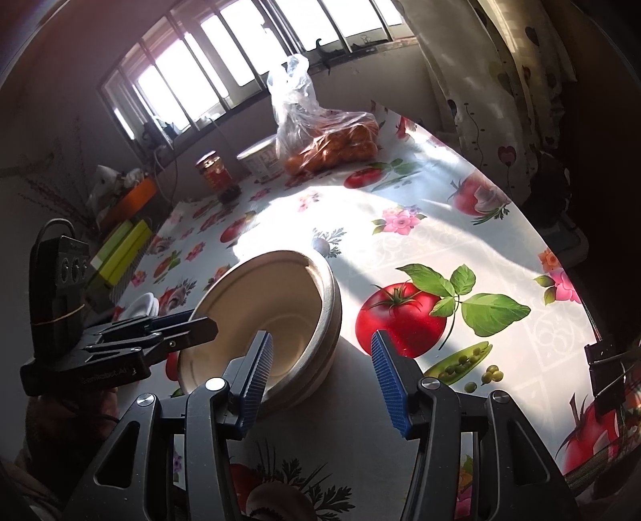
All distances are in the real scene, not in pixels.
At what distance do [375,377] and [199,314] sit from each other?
152 millimetres

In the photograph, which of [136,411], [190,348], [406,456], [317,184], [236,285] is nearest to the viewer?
[136,411]

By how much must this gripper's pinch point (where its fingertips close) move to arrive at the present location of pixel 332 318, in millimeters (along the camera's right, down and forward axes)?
(6, -11, 5)

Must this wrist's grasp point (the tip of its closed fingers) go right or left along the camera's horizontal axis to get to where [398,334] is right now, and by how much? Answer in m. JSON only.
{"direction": "right", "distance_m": 0.054}

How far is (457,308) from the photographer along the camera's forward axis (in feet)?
0.510

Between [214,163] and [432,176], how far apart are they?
497 millimetres

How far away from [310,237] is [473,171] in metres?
0.214

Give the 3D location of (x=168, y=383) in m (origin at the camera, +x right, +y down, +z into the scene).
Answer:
(-0.179, 0.131, 0.230)

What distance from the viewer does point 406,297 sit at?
0.602ft

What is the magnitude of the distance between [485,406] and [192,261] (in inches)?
19.10

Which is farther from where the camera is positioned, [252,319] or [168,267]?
[168,267]

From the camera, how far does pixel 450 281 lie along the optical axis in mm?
173

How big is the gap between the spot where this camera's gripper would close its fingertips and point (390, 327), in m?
0.066

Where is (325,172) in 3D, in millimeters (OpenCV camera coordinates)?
(10, -191, 443)

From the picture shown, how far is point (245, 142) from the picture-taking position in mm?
705

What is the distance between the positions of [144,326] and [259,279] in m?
0.120

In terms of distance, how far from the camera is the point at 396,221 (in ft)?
0.823

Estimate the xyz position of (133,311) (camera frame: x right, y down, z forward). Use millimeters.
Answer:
(-368, 78, 381)

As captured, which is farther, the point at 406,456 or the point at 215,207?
the point at 215,207

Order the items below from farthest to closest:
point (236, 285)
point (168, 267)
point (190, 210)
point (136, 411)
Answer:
point (190, 210) → point (168, 267) → point (236, 285) → point (136, 411)

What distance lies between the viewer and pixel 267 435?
14.9 centimetres

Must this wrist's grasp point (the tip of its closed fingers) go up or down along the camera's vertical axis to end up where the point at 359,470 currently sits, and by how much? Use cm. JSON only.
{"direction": "down", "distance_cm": 8.0}

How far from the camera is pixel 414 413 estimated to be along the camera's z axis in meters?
0.069

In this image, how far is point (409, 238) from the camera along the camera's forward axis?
0.225m

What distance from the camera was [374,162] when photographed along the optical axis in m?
0.381

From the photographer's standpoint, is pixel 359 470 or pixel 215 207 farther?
pixel 215 207

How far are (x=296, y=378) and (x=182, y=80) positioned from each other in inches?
38.07
